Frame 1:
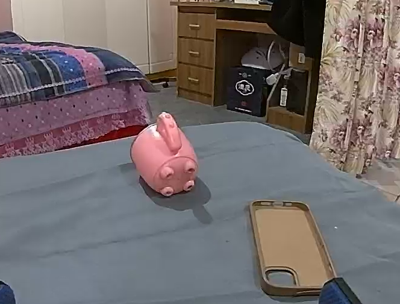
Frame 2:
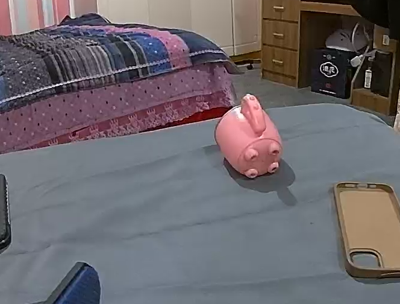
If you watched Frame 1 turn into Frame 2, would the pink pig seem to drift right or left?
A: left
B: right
B

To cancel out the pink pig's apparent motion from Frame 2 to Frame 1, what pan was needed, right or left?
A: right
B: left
B

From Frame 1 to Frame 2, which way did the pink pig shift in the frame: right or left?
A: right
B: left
A

